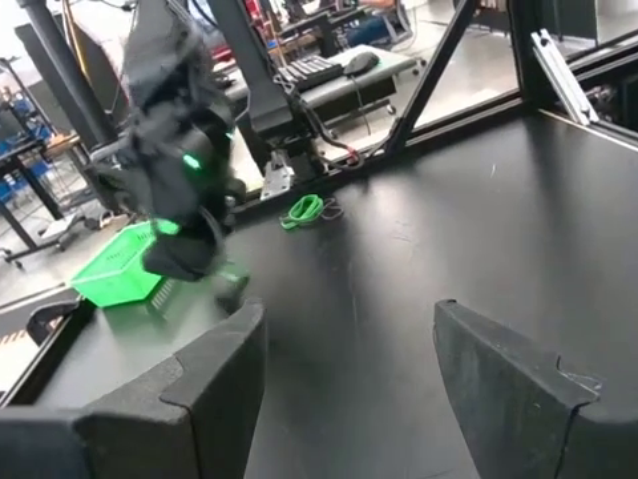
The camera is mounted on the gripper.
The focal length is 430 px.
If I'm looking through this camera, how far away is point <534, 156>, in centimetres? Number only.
52.6
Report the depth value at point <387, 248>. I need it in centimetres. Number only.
47.6
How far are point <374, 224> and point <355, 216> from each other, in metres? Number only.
0.042
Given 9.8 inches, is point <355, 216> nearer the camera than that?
No
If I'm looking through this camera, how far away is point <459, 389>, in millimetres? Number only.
90
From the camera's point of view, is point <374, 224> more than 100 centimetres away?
No
